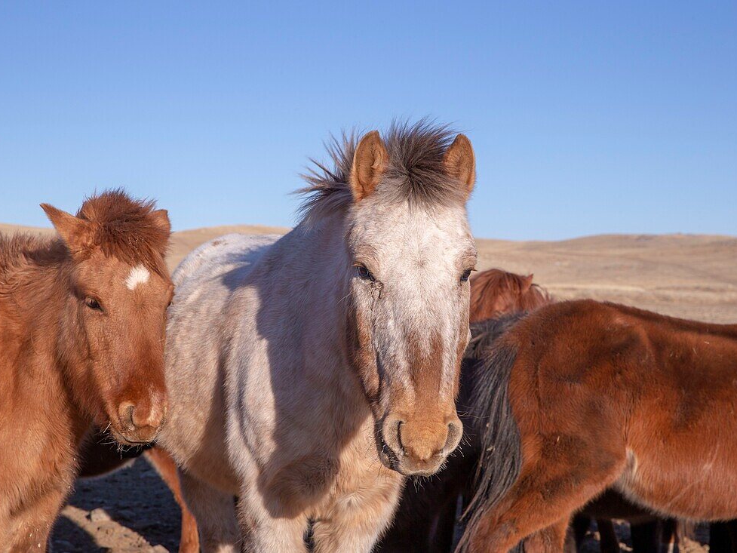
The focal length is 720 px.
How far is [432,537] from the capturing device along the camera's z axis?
15.1 ft

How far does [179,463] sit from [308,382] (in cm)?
139

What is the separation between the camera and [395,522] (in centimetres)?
452

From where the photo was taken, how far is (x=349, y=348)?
10.3 feet

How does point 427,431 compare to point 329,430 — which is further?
point 329,430

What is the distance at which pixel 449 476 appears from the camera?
4631mm

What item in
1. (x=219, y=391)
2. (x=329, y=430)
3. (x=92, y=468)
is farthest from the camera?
(x=92, y=468)

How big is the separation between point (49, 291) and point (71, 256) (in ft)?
0.95

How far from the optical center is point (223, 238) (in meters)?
6.02

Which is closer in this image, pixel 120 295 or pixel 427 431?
pixel 427 431

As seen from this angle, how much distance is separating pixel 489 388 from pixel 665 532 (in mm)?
2645

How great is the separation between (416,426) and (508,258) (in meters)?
42.2

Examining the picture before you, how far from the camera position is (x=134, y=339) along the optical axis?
3548 mm

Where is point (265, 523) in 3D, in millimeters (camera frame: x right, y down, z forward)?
(-497, 1196, 3517)

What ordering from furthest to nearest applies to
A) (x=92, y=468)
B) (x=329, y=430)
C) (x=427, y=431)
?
(x=92, y=468) → (x=329, y=430) → (x=427, y=431)

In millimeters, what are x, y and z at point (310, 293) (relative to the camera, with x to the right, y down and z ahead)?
(-298, 85, 3720)

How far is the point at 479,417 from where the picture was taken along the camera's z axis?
4412 millimetres

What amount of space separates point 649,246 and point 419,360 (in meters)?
69.7

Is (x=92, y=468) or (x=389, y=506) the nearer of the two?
(x=389, y=506)

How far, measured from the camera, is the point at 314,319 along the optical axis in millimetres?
3596

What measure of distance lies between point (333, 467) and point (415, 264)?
116 cm

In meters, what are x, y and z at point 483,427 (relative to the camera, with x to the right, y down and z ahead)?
(0.70, 0.91, 4.37)

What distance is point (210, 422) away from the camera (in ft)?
13.4
